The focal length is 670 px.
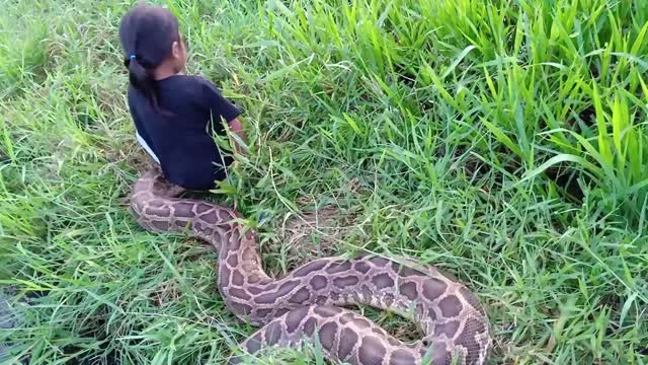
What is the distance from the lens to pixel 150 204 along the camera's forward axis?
3631 mm

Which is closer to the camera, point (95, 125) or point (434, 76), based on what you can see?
point (434, 76)

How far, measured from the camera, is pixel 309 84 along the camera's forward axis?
12.0 feet

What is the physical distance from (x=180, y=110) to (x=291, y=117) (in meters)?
0.63

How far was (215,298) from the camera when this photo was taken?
10.8ft

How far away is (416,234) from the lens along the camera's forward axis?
122 inches

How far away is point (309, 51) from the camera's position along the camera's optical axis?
3.73m

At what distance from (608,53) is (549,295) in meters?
1.08

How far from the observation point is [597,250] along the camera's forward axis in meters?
2.72

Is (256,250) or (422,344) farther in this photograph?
(256,250)

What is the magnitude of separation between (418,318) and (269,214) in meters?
0.96

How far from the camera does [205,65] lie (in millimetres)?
4137

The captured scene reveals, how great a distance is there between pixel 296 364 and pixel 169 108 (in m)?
1.47

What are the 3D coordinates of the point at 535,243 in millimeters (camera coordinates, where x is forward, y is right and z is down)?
(2865, 898, 261)

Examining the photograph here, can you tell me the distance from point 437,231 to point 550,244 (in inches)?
18.9

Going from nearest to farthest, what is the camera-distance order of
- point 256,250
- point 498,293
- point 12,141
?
point 498,293 → point 256,250 → point 12,141

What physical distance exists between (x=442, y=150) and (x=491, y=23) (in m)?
0.66

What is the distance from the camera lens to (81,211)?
12.2ft

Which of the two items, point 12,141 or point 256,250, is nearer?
point 256,250

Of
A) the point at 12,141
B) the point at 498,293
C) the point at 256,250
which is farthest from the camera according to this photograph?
the point at 12,141

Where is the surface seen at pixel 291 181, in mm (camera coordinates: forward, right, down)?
(3506, -171, -3)

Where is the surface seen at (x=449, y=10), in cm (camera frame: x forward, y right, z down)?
(337, 63, -86)

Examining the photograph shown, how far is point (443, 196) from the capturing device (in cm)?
309
